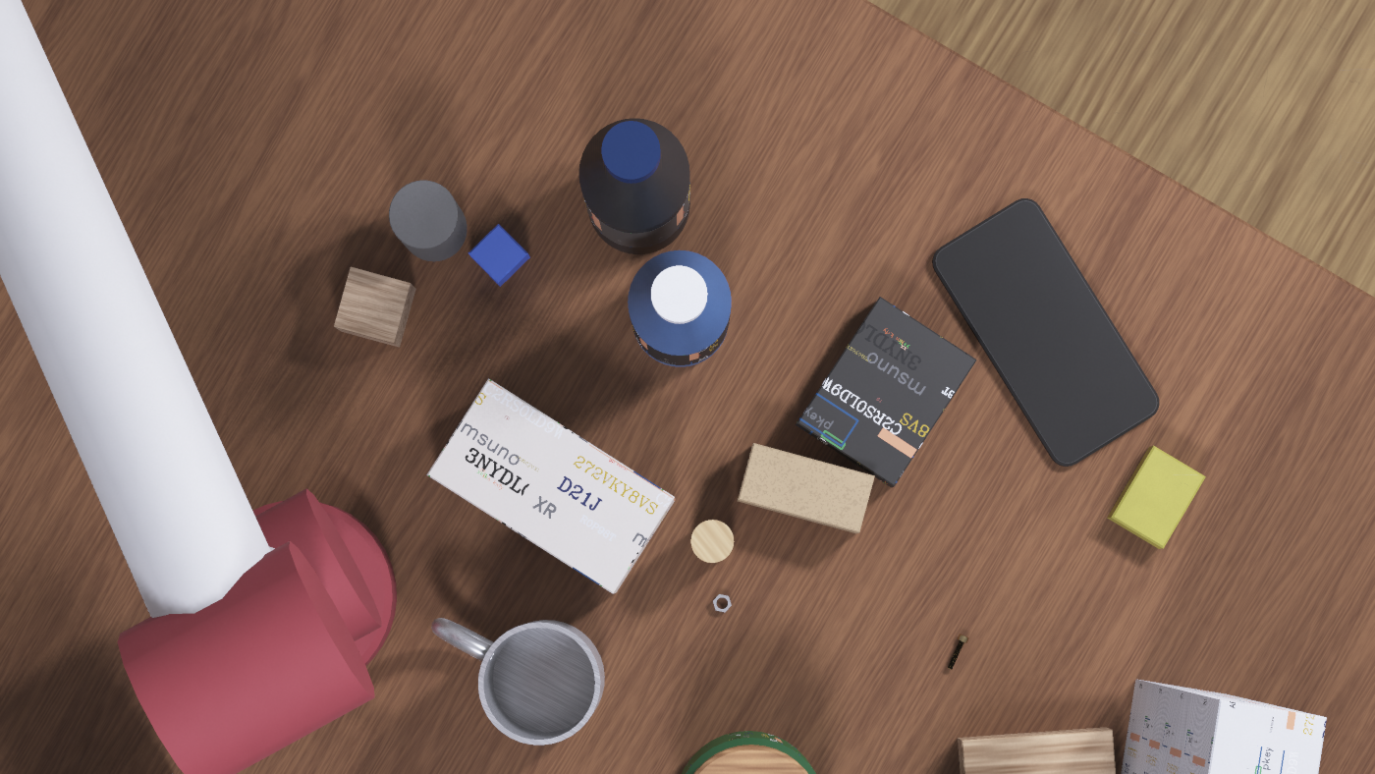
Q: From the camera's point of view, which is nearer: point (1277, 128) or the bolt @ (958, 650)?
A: Should be the bolt @ (958, 650).
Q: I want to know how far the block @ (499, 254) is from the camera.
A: The camera is 5.9 feet from the block @ (499, 254).
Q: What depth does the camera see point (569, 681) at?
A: I'd say 5.9 feet.
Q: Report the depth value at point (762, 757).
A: It's 5.6 feet away.
